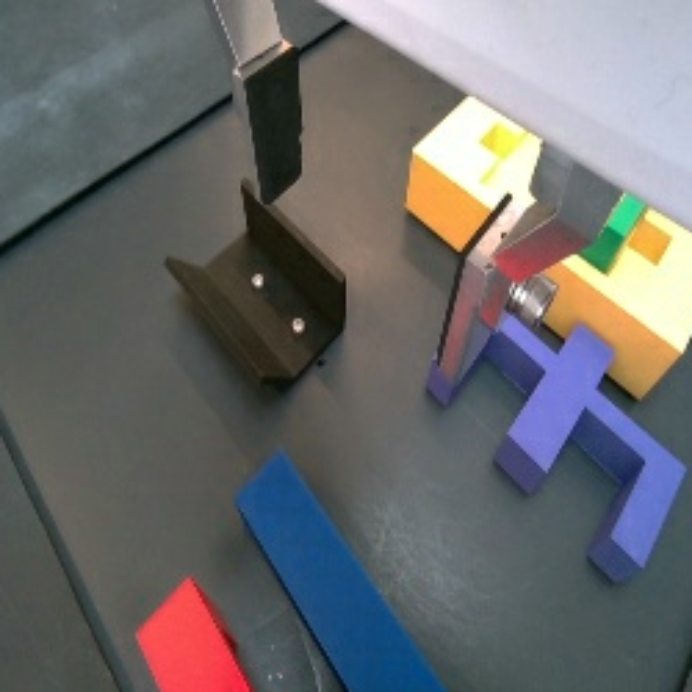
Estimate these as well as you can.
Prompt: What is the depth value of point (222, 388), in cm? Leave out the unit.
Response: 33.3

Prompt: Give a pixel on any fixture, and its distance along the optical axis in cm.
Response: (261, 294), 36.6 centimeters

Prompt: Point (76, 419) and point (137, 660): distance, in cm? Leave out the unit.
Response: 14.2

